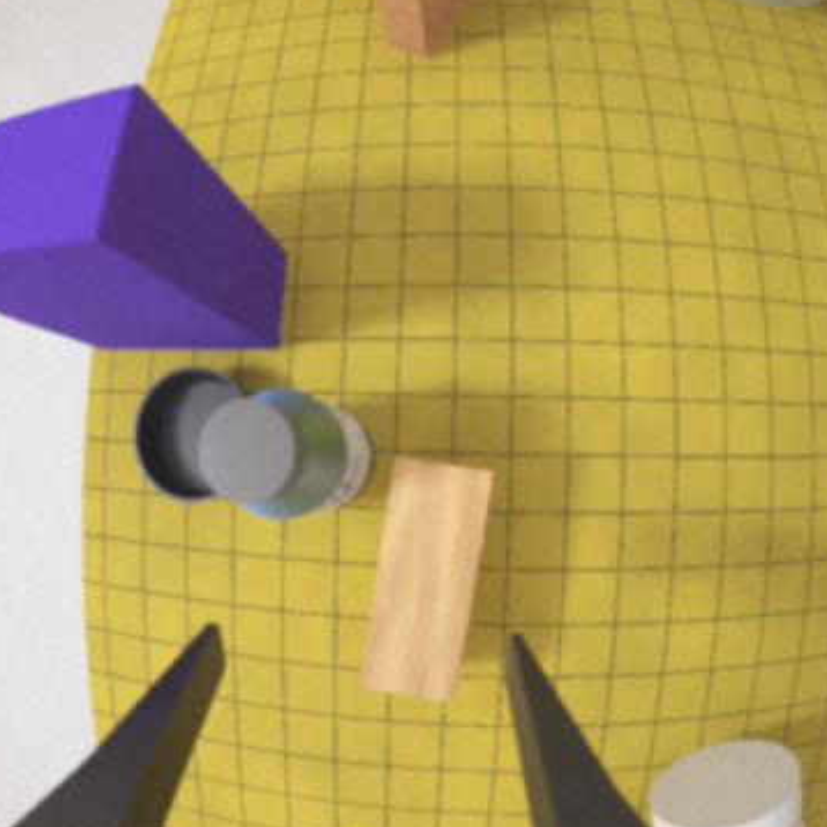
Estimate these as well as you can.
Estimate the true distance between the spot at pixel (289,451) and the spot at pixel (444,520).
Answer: Roughly 67 millimetres.
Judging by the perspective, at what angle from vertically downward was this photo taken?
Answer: Roughly 8 degrees.
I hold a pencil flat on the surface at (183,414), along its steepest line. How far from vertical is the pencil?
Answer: Roughly 90 degrees.
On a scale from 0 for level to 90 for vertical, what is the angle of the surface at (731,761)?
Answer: Roughly 90 degrees.
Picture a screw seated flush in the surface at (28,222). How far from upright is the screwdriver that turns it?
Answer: Roughly 0 degrees.
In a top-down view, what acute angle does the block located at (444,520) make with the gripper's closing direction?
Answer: Roughly 82 degrees.
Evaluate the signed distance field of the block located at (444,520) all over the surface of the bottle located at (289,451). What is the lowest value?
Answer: Roughly 14 millimetres.
